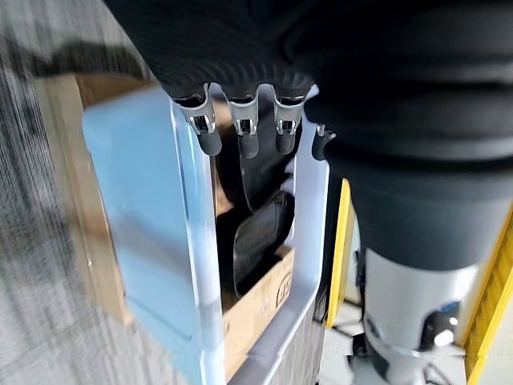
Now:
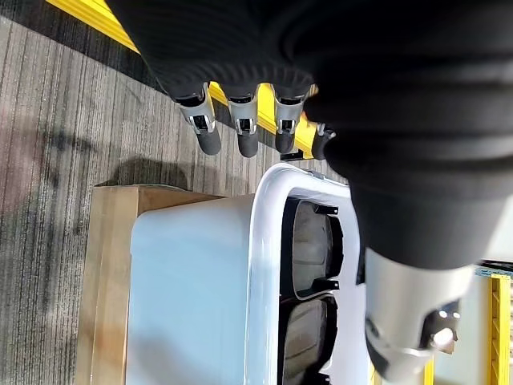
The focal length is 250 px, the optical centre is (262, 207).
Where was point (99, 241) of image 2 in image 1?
[57, 138]
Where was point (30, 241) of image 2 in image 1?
out of view
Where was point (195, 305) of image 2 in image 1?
[153, 192]
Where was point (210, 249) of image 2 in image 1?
[154, 140]
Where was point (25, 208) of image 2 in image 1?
out of view
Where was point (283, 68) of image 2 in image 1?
on the gripper
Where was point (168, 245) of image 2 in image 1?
[119, 138]
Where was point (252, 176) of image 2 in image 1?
hidden
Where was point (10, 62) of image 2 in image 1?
out of view
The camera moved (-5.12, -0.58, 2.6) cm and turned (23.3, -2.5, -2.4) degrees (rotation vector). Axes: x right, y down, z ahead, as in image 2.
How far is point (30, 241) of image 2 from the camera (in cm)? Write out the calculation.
Match in image 1: out of view, so can't triangulate
Depth by eye: about 41.4 cm
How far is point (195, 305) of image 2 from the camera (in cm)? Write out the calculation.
Match in image 1: (153, 192)
Lens distortion: small
Without the rotation = (153, 192) rotated by (-23.3, 2.5, 2.4) degrees = (159, 292)
Disparity in x = 159 - 195 = -36 px
Pixels from centre = 159 - 262 = -103 px
Depth = (focal length * move right - pixels from centre * move ahead) / disparity = (250 * (-5.12) - (-103) * 2.6) / (-36) = (-1280 - (-267.8)) / (-36) = -1012.2 / (-36) = 28.1 cm
